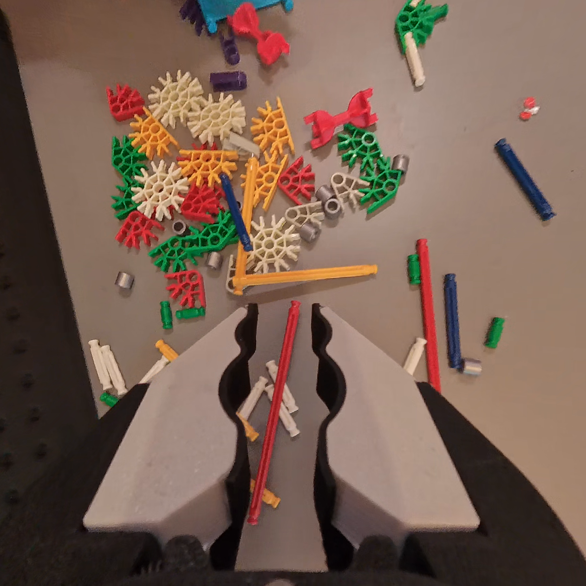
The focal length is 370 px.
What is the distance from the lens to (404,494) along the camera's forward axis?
0.06m

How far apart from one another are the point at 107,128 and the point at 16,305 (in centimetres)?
13.7

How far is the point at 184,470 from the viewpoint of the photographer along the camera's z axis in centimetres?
6.7

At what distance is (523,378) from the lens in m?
0.21

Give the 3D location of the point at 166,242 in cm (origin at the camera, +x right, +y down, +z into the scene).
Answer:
(-8.2, -3.0, 24.6)

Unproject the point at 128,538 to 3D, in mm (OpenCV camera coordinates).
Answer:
(-27, 40, 55)

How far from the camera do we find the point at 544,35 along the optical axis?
0.850 feet

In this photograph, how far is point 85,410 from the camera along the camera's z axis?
22.1 centimetres

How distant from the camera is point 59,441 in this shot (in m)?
0.21

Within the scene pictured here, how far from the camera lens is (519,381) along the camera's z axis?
0.689ft

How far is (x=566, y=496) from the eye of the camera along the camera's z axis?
0.19m

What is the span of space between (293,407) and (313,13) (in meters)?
0.26

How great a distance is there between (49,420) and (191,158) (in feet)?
0.61
